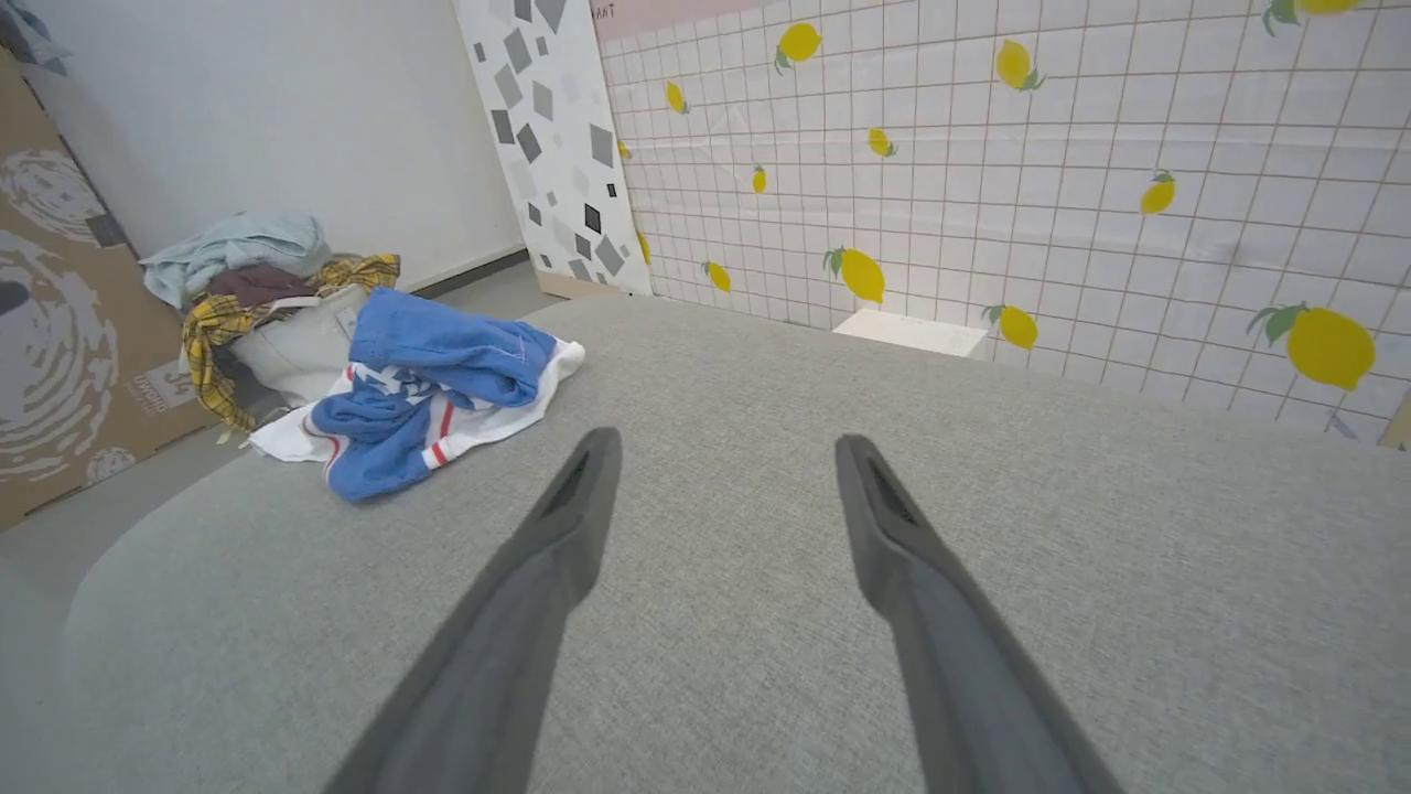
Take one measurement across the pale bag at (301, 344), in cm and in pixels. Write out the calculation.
Real size: about 33.2 cm
Endpoints: (264, 385), (358, 284)
Apparent size = sqrt((358 - 264)^2 + (385 - 284)^2) = 138 px
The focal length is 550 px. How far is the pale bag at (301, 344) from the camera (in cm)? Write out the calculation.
Depth = focal length * real size / apparent size = 550 * 33.2 / 138 = 132.3 cm
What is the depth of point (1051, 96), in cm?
64.0
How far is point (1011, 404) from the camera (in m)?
0.314
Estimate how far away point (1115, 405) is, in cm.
30.4
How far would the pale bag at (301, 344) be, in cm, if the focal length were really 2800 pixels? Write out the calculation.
Depth = focal length * real size / apparent size = 2800 * 33.2 / 138 = 673.6 cm
